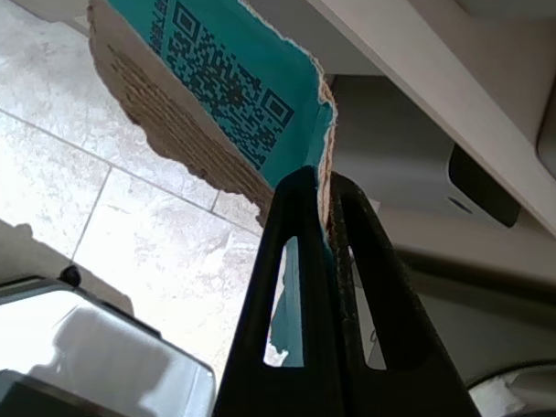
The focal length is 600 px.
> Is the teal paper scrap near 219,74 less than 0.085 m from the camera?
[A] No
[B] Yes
A
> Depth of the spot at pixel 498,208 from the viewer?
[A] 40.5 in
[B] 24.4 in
A
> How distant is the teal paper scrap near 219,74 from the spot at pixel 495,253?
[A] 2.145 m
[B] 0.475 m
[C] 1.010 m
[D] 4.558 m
C
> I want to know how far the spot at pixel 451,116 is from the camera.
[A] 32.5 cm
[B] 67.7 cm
B
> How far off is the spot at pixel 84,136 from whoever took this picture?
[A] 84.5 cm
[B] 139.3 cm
A
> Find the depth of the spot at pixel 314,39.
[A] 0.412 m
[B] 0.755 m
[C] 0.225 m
B
